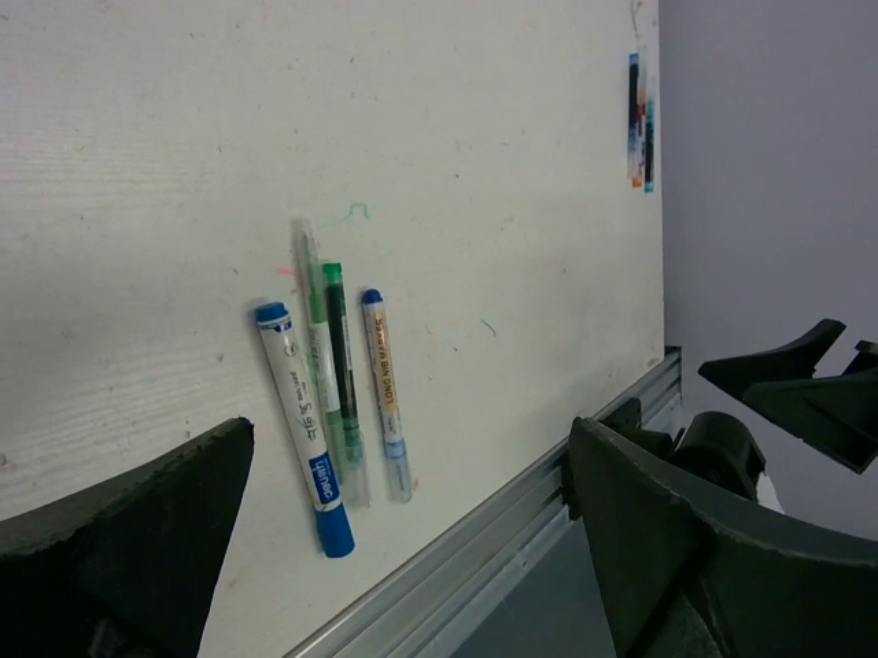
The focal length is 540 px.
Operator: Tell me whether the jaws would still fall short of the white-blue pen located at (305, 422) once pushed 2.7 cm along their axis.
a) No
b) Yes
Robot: b
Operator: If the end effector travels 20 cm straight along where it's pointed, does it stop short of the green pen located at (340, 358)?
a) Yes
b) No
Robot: b
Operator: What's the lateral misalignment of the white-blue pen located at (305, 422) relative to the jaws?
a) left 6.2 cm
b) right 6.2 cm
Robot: a
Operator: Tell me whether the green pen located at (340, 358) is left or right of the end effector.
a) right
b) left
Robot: b
